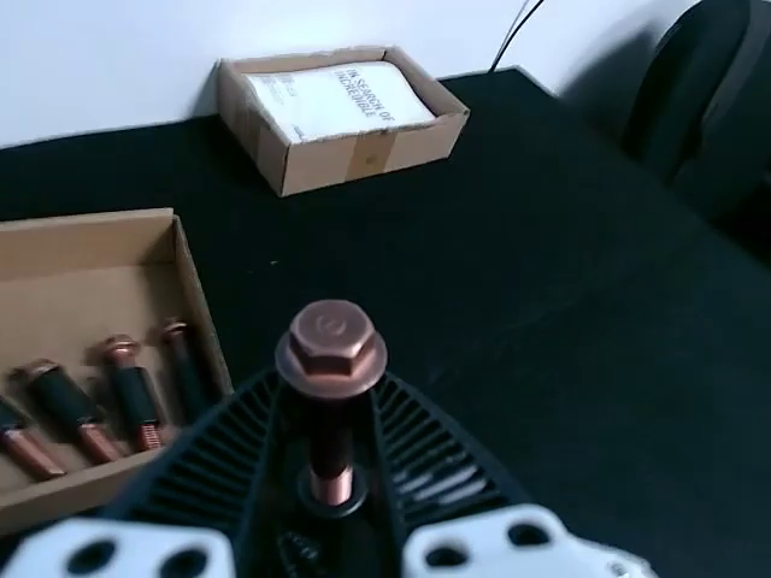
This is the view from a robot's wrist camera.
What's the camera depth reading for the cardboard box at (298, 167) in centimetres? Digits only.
39.6
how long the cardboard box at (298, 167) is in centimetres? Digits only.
19.9
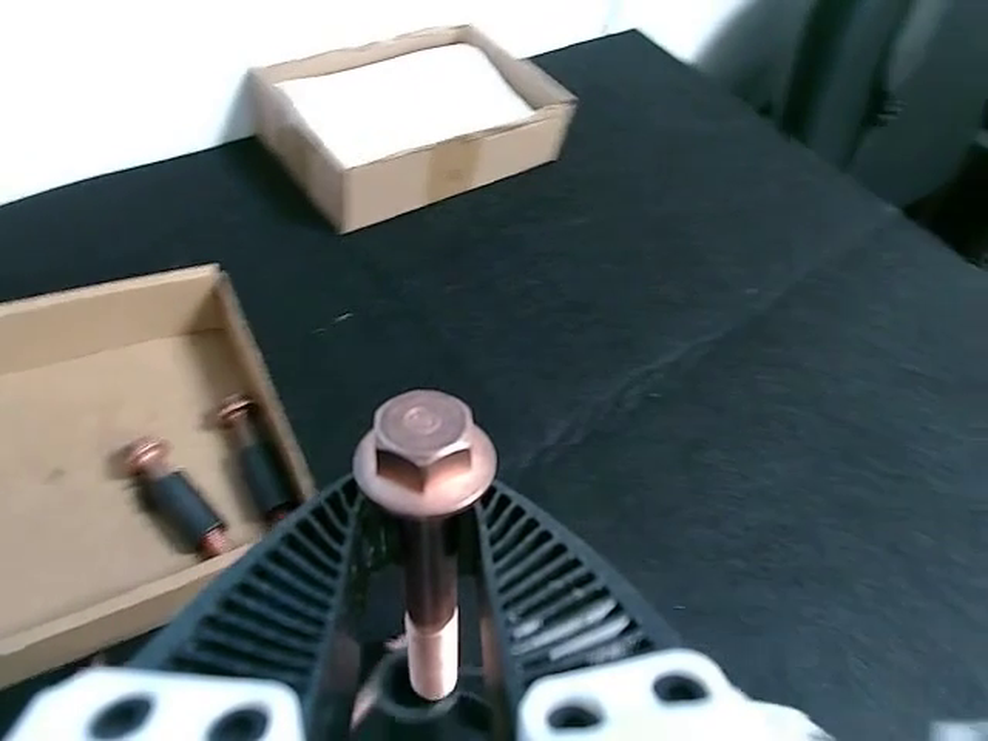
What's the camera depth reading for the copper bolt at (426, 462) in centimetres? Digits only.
10.5
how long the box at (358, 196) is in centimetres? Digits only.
19.9
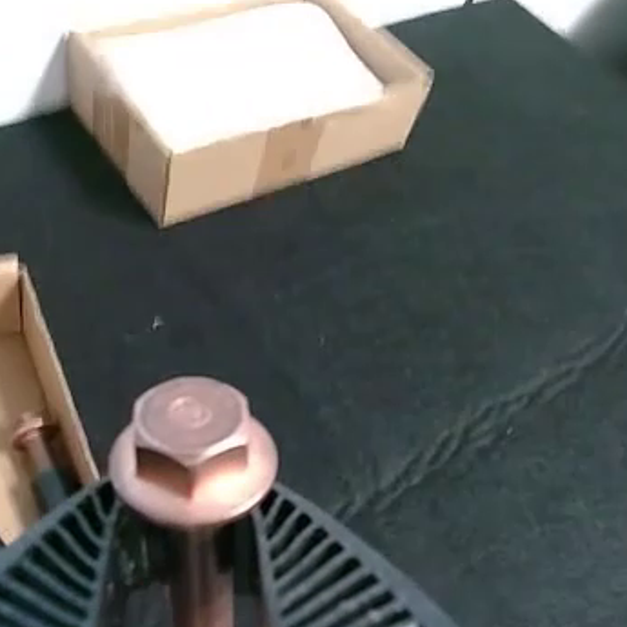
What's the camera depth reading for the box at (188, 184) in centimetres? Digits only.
42.1
